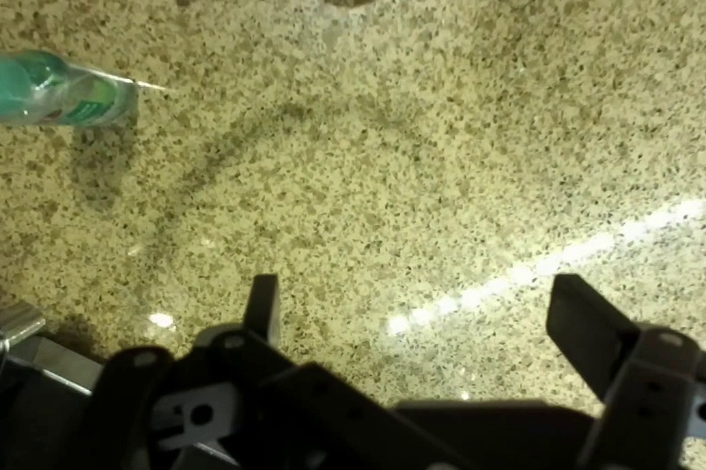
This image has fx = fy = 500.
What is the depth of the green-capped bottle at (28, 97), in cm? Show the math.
Actual size ~ 2.8 cm
Opposite edges: (26, 123), (32, 50)
Size in the image = sqrt((32 - 26)**2 + (123 - 50)**2) = 73 px
Depth = focal length * actual size / size in the image = 500 * 2.8 / 73 = 19.2 cm
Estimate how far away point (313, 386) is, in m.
0.09
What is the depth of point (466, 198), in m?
0.29
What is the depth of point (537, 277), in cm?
29.5
